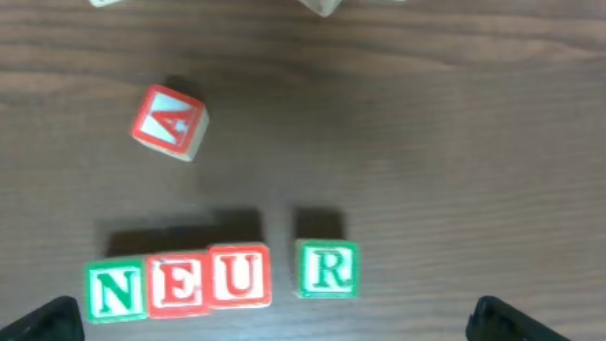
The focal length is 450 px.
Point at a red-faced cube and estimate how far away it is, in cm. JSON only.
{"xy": [238, 260], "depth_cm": 22.3}
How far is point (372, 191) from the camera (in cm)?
26.1
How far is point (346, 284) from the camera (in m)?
0.22
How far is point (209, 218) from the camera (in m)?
0.25
